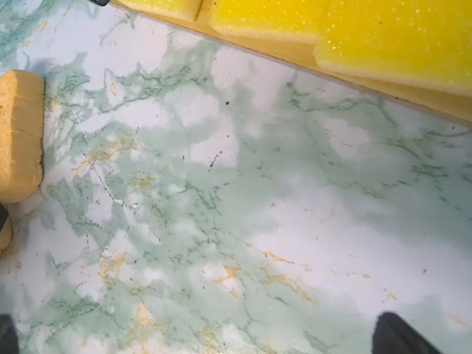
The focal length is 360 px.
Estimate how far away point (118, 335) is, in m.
0.251
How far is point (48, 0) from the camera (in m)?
0.393
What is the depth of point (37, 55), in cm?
38.5
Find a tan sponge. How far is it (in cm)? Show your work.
Pixel: (14, 103)
Edge pixels: (8, 202), (18, 71)
Size in the image = √((18 − 8)² + (202 − 71)²) = 131 px
True size ≈ 11.4 cm
Depth = focal length × true size ÷ size in the image = 360 × 11.4 ÷ 131 = 31.3 cm
